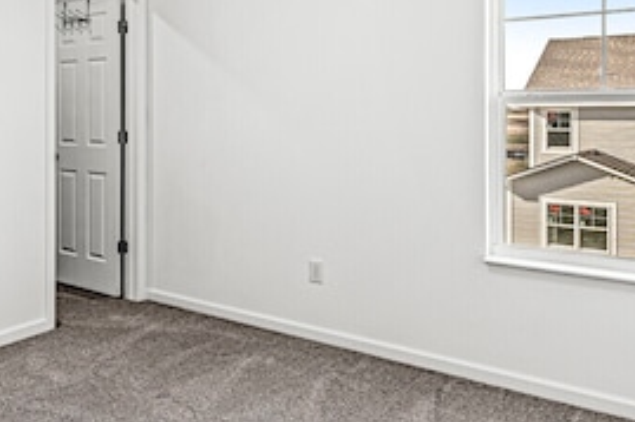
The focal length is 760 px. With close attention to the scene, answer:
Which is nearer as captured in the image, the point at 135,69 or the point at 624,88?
the point at 624,88

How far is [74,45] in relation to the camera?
16.1 feet

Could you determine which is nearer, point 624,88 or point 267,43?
point 624,88

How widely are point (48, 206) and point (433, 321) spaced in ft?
6.84

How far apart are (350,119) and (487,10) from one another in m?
0.86

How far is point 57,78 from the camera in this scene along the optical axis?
5.03 m

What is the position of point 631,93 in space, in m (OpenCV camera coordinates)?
(1.27, -0.52, 3.49)

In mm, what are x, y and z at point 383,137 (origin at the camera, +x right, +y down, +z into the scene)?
(315, -382, 3993)

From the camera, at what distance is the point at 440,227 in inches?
154

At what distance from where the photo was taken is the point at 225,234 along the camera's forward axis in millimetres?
4593

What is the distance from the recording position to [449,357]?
396 centimetres

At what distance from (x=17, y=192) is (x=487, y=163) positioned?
2.36 m

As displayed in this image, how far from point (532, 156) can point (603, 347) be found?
2.77 feet

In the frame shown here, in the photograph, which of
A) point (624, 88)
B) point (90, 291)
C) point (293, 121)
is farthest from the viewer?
point (90, 291)

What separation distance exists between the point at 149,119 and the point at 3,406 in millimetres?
2177

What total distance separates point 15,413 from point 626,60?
294 cm

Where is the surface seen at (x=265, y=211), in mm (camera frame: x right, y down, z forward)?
(-310, -7, 4419)

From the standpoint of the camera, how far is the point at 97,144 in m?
4.90

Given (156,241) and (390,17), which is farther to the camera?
(156,241)

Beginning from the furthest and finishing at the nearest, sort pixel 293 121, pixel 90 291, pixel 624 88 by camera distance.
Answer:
1. pixel 90 291
2. pixel 293 121
3. pixel 624 88

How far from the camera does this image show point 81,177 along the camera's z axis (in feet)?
16.5

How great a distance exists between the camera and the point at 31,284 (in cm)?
402

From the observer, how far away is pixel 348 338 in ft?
13.9
